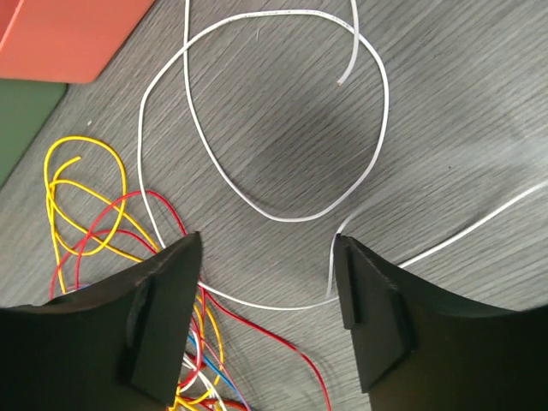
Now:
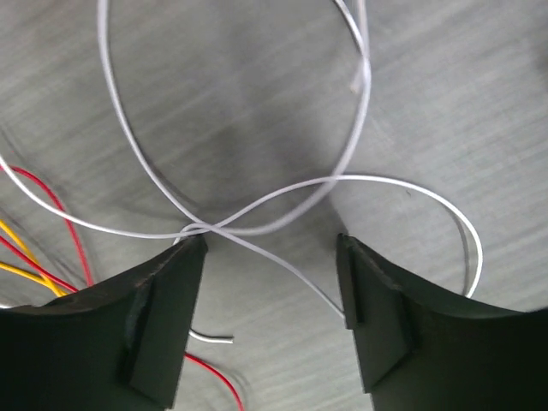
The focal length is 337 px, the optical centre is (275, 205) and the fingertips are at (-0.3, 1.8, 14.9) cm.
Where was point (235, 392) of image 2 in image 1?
[319, 376]
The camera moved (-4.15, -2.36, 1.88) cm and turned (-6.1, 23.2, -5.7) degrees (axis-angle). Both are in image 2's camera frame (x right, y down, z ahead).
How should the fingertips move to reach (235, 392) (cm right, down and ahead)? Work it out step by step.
In image 1: (319, 376)
Lens distortion: small
With the camera's turn undone = (319, 376) rotated by (6.1, -23.2, 5.7) degrees = (165, 335)
Parallax in x = 165 − 235 = -70 px
Pixels from centre = 165 − 275 = -110 px
Depth = (focal length × move right − pixels from centre × move ahead) / parallax = (337 × (-4.15) − (-110) × 1.88) / (-70) = (-1398.55 − (-206.8)) / (-70) = -1191.75 / (-70) = 17.0 cm
Right of the camera ≈ -2.1 cm
Down from the camera ≈ 9.6 cm
From the fingertips = (right, down, depth) − fingertips = (-2.1, 9.6, 17.0) − (-0.3, 1.8, 14.9) = (-1.8, 7.8, 2.1) cm
Between the fingers? no
